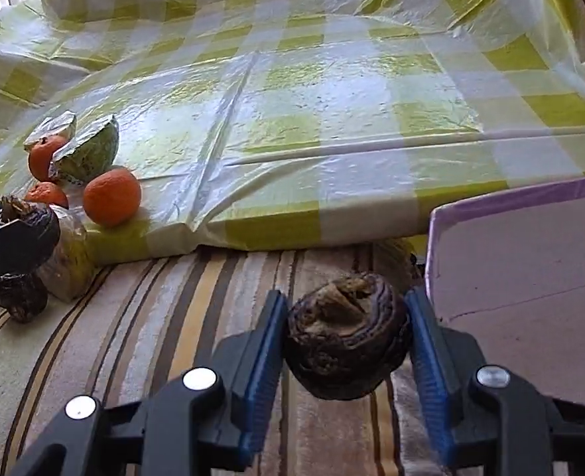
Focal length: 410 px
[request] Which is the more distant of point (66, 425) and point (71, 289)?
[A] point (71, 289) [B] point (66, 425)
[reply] A
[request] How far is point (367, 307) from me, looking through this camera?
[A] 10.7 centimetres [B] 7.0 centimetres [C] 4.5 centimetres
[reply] A
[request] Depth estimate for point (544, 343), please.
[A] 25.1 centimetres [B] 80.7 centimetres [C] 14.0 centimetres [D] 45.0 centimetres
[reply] A
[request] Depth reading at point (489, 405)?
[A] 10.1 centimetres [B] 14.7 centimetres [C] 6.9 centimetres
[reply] C
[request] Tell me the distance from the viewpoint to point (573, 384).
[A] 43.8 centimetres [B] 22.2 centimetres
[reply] B
